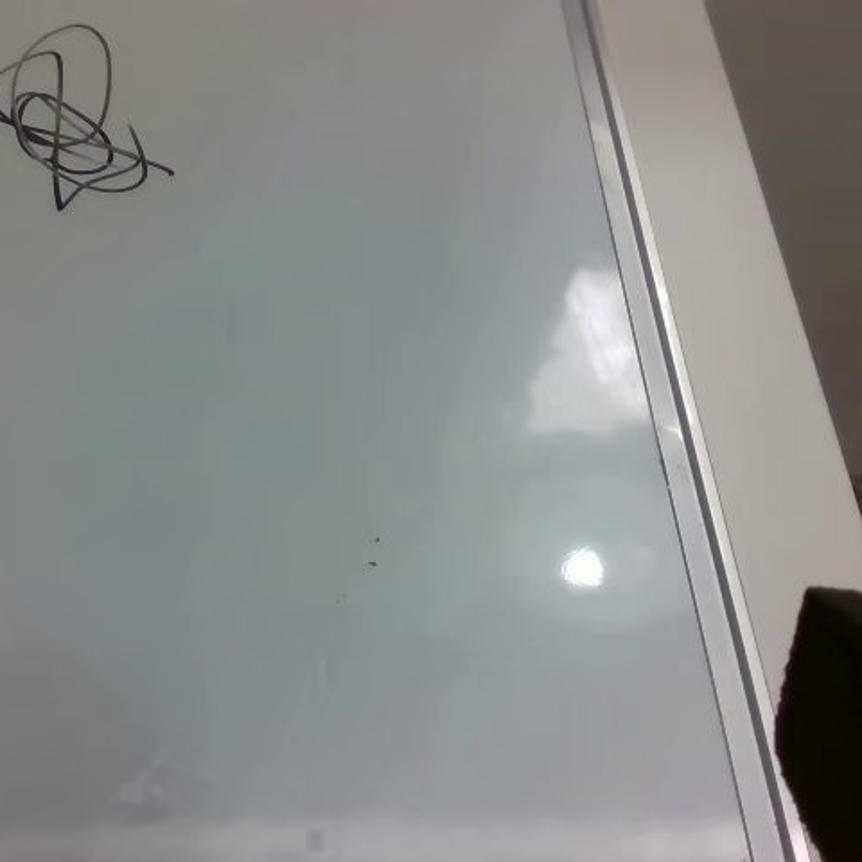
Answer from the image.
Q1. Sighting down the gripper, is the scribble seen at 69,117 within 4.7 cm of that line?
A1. Nope.

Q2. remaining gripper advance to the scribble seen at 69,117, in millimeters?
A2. That'd be 416 mm.

